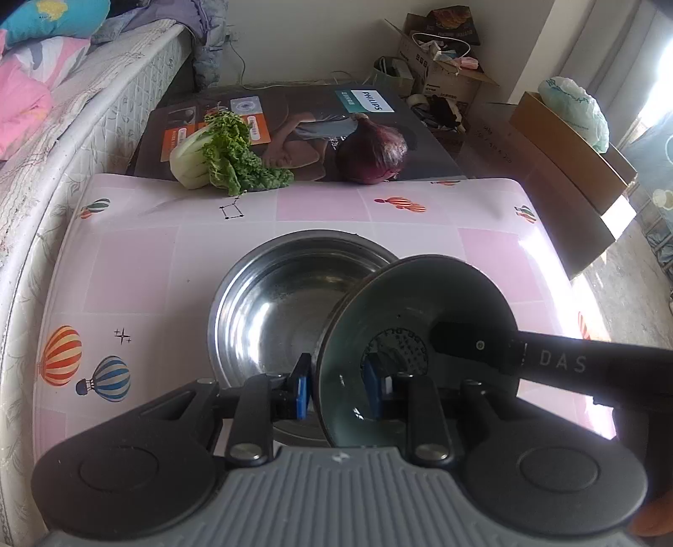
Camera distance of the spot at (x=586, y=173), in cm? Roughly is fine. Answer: Maybe 58 centimeters.
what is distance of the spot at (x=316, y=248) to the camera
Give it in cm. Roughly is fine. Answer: Approximately 26 centimeters.
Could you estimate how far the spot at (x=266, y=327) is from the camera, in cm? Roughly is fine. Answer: Maybe 25 centimeters.
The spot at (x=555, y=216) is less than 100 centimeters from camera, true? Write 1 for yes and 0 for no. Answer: 1
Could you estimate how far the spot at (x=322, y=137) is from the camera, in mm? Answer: It's about 489 millimeters away.
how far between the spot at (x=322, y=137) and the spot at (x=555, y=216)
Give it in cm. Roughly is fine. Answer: It comes to 68 centimeters.
